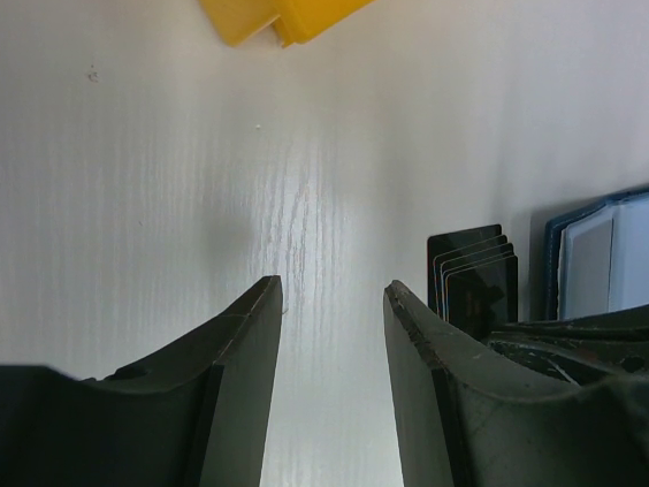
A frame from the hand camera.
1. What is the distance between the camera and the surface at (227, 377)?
approximately 80 millimeters
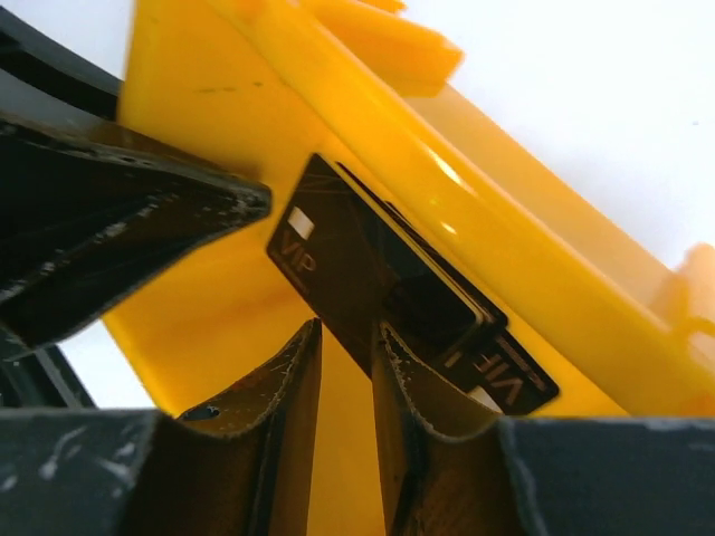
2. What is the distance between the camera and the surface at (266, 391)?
approximately 86 millimeters
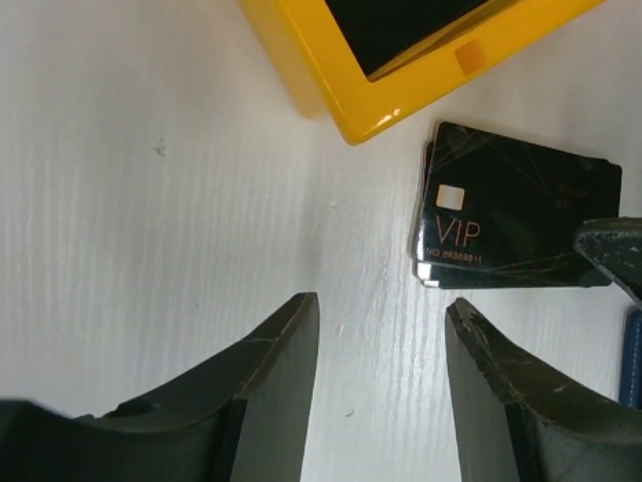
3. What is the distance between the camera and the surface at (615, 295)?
approximately 228 millimeters
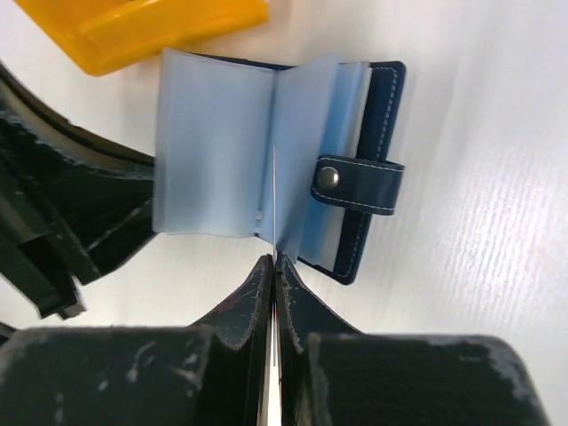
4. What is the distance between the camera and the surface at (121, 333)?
approximately 34 millimeters
